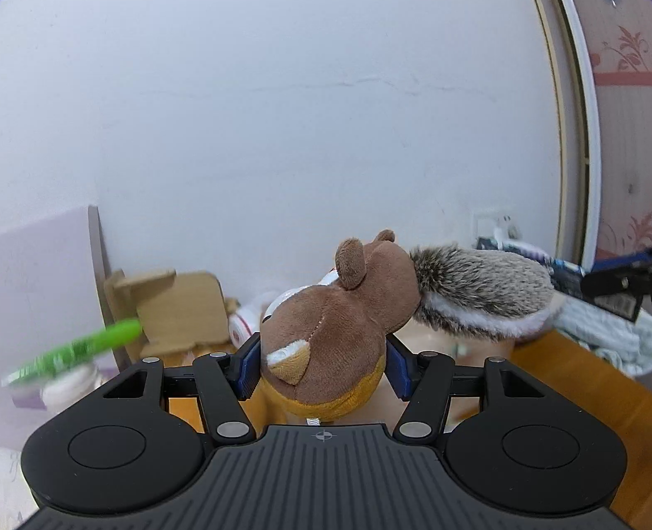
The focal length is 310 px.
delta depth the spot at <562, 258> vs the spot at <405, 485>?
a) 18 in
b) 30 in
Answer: b) 30 in
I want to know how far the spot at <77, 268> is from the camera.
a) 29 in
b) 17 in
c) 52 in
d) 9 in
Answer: b) 17 in
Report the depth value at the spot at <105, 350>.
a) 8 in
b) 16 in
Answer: a) 8 in
